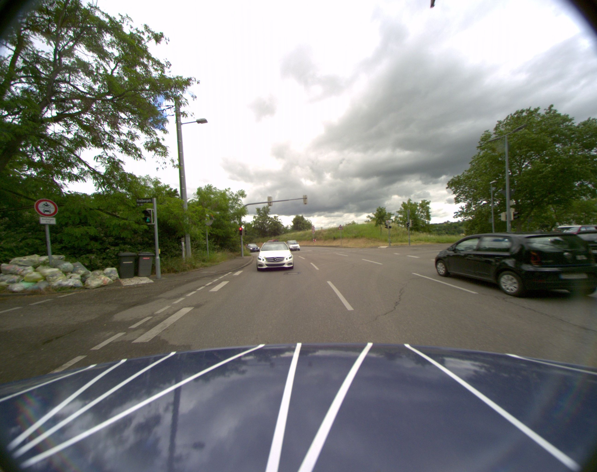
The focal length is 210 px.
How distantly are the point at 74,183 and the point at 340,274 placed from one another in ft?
36.6

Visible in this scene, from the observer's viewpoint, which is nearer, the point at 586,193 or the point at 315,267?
the point at 315,267

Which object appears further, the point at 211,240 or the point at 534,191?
the point at 534,191

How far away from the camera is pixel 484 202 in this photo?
32864 millimetres

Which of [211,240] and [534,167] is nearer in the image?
[211,240]

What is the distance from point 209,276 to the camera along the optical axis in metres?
10.0

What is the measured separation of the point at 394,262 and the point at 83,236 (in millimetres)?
14006

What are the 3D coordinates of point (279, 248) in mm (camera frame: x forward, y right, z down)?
(12491, -1177, 598)

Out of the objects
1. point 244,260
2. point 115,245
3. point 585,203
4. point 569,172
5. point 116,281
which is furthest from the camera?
point 585,203

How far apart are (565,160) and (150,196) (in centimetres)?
4225

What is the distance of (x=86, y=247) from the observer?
8640 millimetres

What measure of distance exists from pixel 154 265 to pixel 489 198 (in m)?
40.6

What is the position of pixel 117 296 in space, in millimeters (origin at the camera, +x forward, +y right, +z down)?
(6565, -5715, 1830)

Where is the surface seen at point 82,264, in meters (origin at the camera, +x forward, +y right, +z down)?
(8.00, -8.29, 0.98)

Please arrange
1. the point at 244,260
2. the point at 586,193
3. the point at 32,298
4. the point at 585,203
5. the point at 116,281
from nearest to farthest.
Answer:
1. the point at 32,298
2. the point at 116,281
3. the point at 244,260
4. the point at 586,193
5. the point at 585,203

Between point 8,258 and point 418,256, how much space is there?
62.1 ft

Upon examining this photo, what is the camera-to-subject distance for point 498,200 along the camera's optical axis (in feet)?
112

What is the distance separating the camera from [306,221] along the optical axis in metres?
67.7

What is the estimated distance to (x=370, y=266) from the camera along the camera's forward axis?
1057 centimetres

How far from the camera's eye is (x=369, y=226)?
115 ft

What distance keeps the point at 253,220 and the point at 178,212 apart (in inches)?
2194

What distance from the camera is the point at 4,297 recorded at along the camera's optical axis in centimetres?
597

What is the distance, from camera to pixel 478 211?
30459 mm
